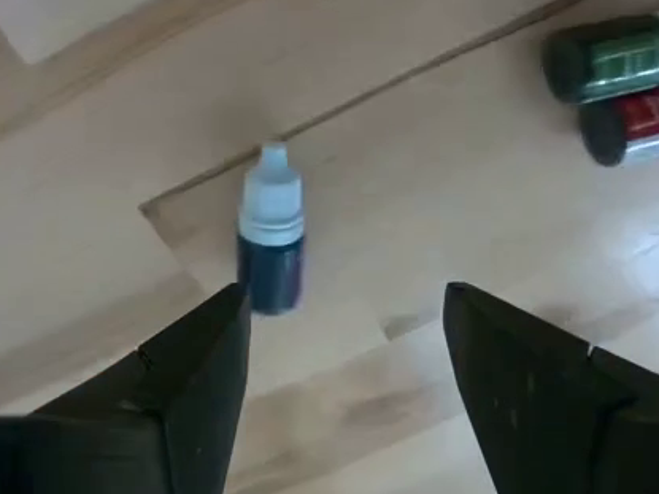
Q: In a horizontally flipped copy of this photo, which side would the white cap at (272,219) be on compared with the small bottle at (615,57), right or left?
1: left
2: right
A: 2
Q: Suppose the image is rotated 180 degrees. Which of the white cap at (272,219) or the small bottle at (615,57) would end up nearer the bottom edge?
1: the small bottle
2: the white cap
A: 1
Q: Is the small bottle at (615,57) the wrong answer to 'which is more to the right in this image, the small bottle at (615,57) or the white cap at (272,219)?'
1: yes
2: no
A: 2
